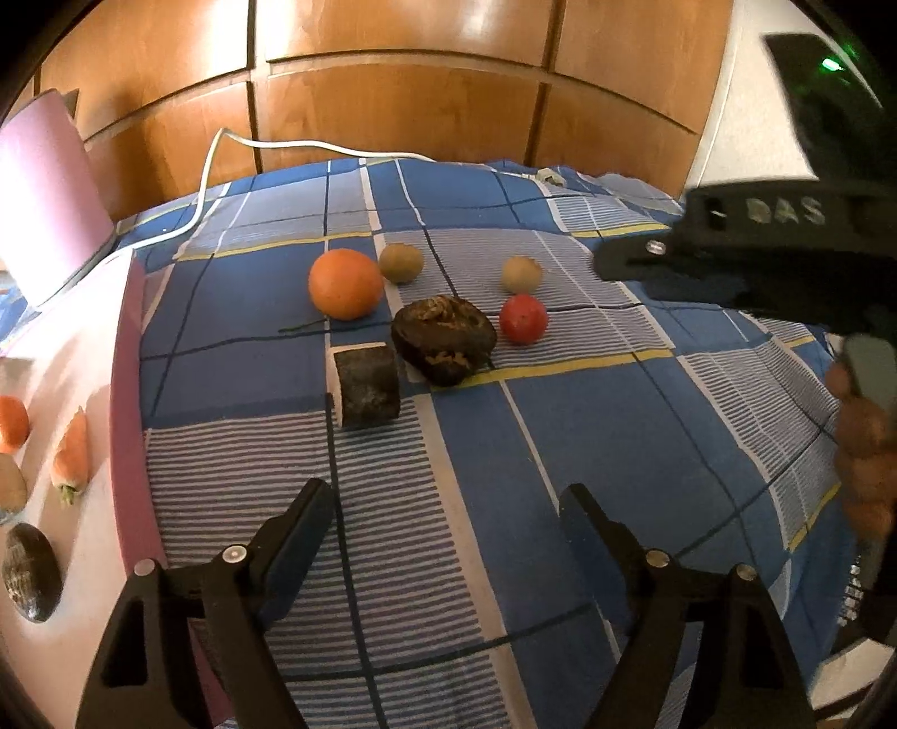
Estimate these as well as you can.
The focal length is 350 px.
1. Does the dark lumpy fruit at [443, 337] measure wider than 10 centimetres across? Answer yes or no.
No
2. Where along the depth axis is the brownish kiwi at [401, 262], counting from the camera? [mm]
194 millimetres, roughly.
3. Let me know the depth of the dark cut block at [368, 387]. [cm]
Roughly 11.8 centimetres.
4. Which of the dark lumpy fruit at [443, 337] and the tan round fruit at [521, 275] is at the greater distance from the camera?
The tan round fruit, it's more distant.
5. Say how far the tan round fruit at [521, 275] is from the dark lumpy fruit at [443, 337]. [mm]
The distance is about 85 millimetres.
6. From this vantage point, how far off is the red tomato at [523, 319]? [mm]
The camera is 167 millimetres from the red tomato at [523, 319].
